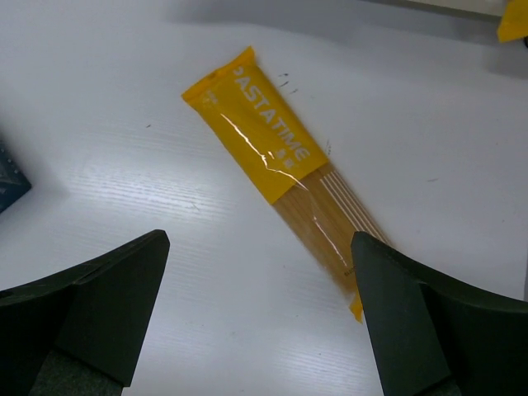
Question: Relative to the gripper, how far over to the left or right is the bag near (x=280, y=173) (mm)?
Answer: Right by 14mm.

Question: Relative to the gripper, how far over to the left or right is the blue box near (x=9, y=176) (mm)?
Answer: Left by 269mm.

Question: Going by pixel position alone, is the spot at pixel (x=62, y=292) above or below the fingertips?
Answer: Below.

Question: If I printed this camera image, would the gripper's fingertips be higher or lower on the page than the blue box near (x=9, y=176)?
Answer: Lower.

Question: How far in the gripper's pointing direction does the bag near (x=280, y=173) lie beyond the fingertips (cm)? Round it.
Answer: 15cm.

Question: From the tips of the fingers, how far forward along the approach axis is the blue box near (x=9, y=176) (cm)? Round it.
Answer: 15cm.

